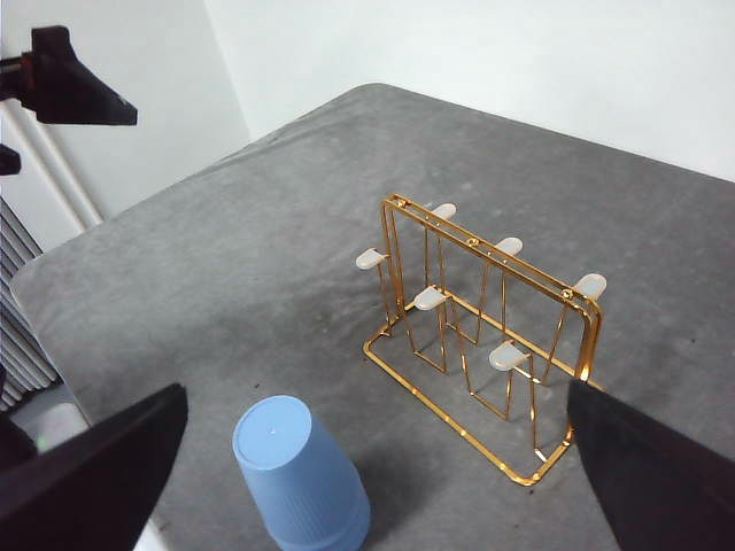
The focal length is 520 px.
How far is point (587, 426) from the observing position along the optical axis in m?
0.112

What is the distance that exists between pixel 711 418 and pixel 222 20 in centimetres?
143.7

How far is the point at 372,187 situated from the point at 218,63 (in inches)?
34.61

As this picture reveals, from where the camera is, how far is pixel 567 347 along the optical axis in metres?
0.546

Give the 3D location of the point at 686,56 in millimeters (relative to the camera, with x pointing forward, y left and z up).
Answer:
(659, -393, 276)

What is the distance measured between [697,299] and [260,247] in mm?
555

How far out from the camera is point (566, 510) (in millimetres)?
429

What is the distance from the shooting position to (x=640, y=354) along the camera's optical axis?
525 mm

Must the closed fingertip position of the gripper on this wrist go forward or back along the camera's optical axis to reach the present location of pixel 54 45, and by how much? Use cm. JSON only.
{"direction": "forward", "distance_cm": 23.1}

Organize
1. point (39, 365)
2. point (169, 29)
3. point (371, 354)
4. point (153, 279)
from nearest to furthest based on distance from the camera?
point (371, 354) < point (153, 279) < point (169, 29) < point (39, 365)

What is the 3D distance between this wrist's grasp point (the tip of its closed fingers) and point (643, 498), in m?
0.057

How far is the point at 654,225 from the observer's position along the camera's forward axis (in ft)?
2.150

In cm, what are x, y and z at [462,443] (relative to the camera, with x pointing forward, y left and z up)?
(48.7, -8.0, -15.9)

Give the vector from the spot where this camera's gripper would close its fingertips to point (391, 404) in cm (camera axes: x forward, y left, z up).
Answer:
(40.7, -1.4, -10.4)

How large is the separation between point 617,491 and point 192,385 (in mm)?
558

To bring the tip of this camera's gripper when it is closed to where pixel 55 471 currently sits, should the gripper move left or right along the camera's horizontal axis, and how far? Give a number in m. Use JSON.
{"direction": "left", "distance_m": 0.052}

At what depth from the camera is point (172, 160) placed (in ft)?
4.961

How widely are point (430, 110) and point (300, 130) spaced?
25.2cm

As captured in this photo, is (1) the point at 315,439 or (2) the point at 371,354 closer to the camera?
(1) the point at 315,439

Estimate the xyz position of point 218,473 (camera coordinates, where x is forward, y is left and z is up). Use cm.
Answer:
(50.4, 15.3, -19.4)

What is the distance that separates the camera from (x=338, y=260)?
0.708 m

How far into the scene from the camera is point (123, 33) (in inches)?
50.30

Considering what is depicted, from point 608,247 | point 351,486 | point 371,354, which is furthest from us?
point 608,247

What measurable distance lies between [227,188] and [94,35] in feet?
2.287

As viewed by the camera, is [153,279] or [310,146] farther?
[310,146]

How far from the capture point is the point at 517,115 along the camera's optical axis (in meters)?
0.896

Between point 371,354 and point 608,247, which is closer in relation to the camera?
point 371,354
